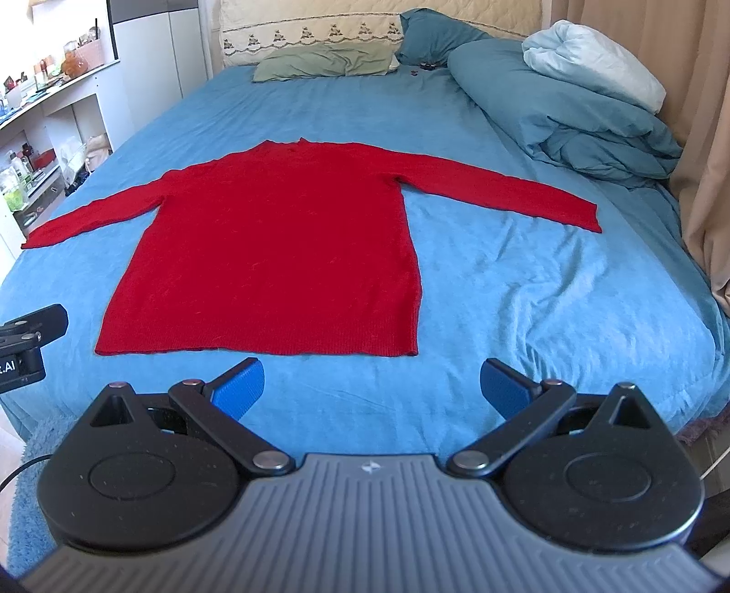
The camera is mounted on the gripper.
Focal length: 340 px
In terms of depth, which comes first from the camera: the spot at pixel (366, 510) or the spot at pixel (381, 396)?
spot at pixel (366, 510)

I want to know how far the spot at pixel (393, 269) is from the camera. (in m) Leave out the unit.
0.500

I want the depth gap: how far behind the spot at pixel (428, 387) is the spot at pixel (91, 304), in m? Leave out the unit.
0.060

